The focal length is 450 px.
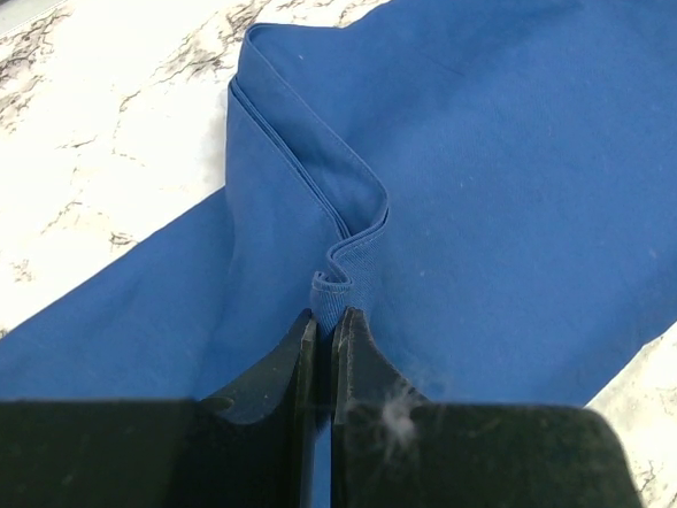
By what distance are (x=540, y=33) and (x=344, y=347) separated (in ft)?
0.907

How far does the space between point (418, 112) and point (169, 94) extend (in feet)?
0.554

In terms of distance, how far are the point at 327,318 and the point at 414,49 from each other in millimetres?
241

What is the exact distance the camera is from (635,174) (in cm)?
27.3

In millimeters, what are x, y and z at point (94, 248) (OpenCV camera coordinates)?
(-156, -3, 291)

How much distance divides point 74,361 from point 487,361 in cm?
24.8

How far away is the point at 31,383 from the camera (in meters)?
0.272

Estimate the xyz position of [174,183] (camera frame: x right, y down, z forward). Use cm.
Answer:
(-10.9, -4.7, 30.2)

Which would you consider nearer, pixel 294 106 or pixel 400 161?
pixel 294 106

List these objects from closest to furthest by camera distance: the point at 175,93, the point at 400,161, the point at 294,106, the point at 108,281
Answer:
the point at 294,106 < the point at 400,161 < the point at 108,281 < the point at 175,93

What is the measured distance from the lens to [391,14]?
323 millimetres

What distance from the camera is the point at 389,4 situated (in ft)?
1.082

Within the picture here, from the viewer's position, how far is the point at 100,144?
0.988 feet

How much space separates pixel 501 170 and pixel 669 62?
0.500 feet

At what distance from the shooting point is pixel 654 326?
0.296m

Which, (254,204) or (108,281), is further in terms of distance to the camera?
(108,281)

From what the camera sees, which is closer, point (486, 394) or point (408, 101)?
point (486, 394)

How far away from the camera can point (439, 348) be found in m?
0.252

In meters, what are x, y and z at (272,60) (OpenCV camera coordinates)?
(-0.040, -0.119, 0.279)

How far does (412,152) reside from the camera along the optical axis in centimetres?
26.8

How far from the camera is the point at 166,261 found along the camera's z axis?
0.946 ft

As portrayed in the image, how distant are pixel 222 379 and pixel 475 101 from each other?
231 millimetres

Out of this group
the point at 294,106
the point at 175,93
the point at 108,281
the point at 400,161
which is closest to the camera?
the point at 294,106
